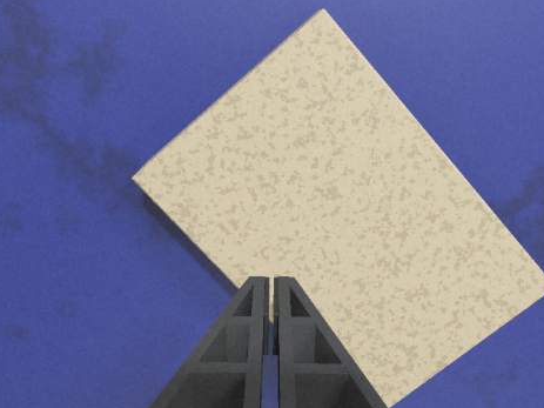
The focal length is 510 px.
the box seen at (x=346, y=209) in-plane TCP correction = 2.3 cm right, 1.3 cm up
pixel (x=475, y=387) horizontal offset from tool tip = 7.9 cm right
in-plane offset from the gripper axis to pixel (x=120, y=305) = 5.7 cm left, 3.4 cm down
Cam-frame fingertip up/down to face pixel (x=475, y=387) = down
forward gap from fingertips along the approach axis to the box seen at (x=346, y=209) = 2.8 cm
